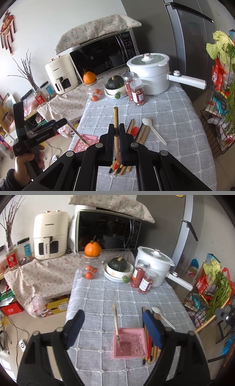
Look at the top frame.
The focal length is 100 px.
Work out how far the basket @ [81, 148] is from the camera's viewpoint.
11.0 in

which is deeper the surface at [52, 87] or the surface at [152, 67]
the surface at [52, 87]

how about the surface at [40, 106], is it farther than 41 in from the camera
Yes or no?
no

